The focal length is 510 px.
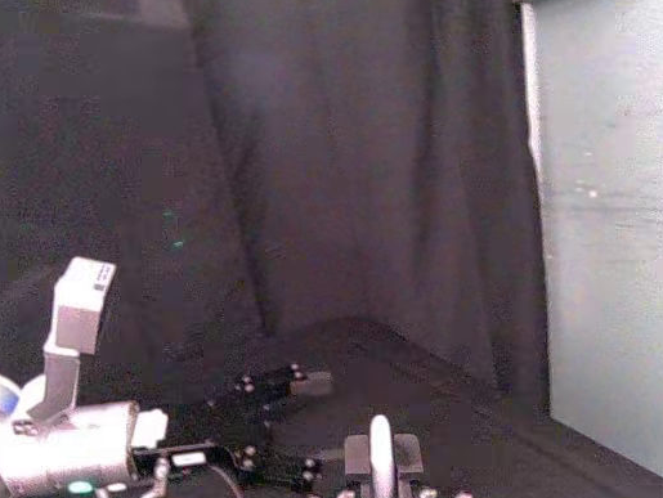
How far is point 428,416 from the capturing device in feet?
1.855

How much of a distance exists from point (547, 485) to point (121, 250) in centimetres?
61.2

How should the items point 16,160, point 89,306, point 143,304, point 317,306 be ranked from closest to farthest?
1. point 89,306
2. point 16,160
3. point 143,304
4. point 317,306

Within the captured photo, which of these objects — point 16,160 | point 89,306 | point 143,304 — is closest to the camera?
point 89,306

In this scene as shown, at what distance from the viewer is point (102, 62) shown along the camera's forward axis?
2.225 feet

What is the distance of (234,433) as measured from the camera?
1.208ft

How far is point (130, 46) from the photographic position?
68.3 cm

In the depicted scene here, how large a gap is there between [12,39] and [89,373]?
0.466m

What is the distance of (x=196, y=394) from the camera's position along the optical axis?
709 mm

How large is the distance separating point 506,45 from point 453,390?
0.513 meters

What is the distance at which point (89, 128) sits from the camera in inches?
27.13

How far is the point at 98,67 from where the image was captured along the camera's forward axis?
0.678m

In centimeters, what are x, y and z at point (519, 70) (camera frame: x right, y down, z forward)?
(28.8, -27.4, 77.0)

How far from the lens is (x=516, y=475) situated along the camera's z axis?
18.26 inches

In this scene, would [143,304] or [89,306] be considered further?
[143,304]

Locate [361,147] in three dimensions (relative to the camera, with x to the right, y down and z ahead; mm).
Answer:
(46, -156, 783)

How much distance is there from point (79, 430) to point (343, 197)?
21.24 inches

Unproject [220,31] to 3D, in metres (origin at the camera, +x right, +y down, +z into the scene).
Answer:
(-0.153, -0.302, 0.712)

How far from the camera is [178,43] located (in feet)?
2.292

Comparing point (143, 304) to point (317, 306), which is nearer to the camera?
point (143, 304)

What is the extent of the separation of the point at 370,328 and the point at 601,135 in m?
0.434

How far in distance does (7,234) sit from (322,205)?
1.439ft

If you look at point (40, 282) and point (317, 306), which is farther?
point (317, 306)
